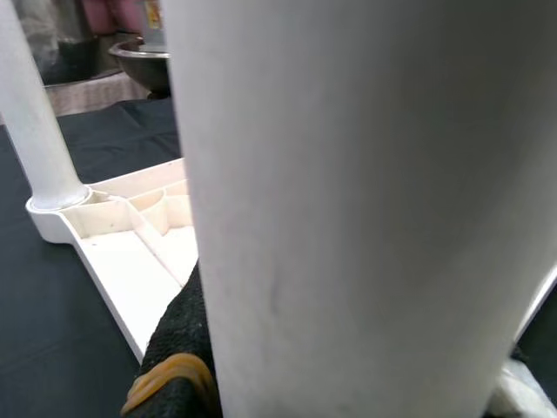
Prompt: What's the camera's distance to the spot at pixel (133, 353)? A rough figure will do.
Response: 19 cm

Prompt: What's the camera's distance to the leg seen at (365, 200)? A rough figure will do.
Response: 5 cm

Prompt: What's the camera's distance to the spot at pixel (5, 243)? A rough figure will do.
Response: 28 cm

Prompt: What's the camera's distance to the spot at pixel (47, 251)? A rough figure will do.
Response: 28 cm

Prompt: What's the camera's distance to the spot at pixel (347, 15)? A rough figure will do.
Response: 4 cm

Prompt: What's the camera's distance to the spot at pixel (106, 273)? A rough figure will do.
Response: 23 cm

